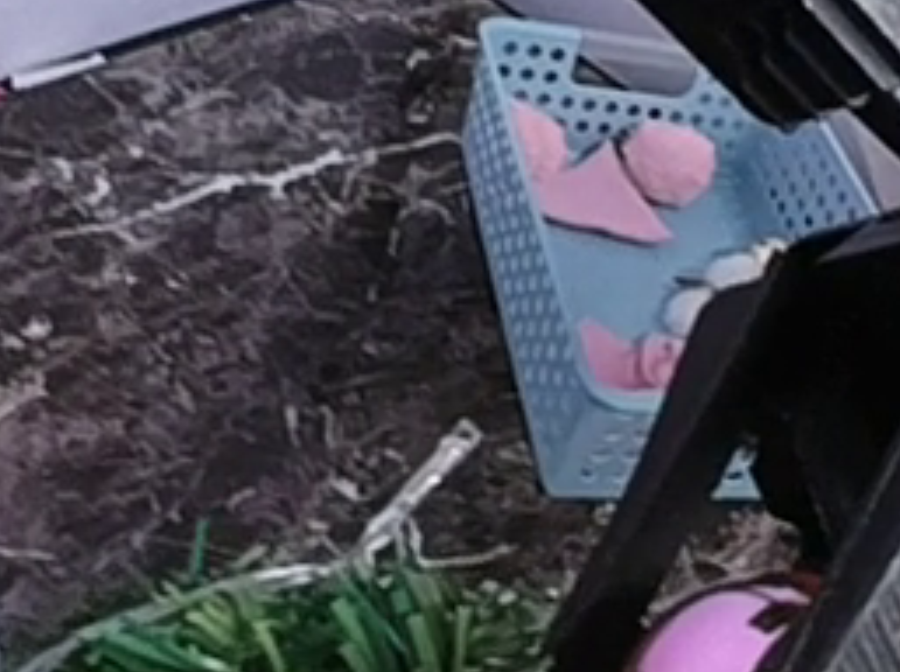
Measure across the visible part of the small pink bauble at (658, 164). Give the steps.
Actual span ~ 5.5 cm
Opposite edges: (625, 164), (716, 164)
Span in the image = 716 - 625 = 91 px
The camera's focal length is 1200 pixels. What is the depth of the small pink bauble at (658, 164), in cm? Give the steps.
Distance from the camera = focal length * actual span / span in the image = 1200 * 5.5 / 91 = 72.5 cm
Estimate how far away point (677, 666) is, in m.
0.153
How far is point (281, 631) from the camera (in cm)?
17.5
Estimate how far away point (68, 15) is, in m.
0.669
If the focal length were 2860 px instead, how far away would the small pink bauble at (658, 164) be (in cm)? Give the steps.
Distance from the camera = focal length * actual span / span in the image = 2860 * 5.5 / 91 = 172.9 cm
